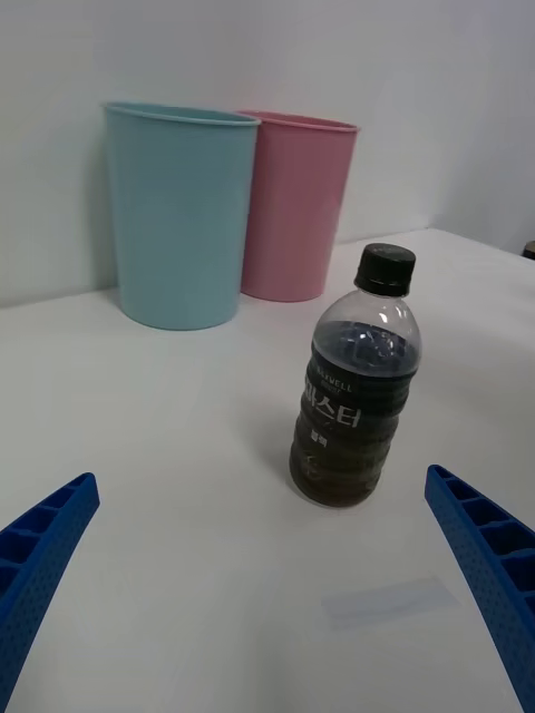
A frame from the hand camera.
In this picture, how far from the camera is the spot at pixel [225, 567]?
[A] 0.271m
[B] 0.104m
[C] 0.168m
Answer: [A]
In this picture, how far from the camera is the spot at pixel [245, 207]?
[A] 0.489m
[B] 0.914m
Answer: [A]
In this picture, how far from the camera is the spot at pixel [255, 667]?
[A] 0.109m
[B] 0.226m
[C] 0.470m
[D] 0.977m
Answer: [B]
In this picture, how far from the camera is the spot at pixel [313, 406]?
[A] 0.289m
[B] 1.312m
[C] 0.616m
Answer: [A]
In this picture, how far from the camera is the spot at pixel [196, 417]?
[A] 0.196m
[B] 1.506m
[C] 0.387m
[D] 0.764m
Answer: [C]
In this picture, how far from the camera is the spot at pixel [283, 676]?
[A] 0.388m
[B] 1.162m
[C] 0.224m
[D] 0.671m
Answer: [C]
